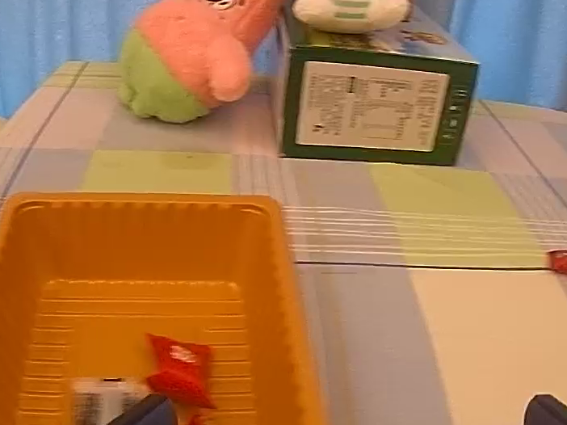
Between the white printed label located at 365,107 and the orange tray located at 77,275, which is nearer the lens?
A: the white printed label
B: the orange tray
B

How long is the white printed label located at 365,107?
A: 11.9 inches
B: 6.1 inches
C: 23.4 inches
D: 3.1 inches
B

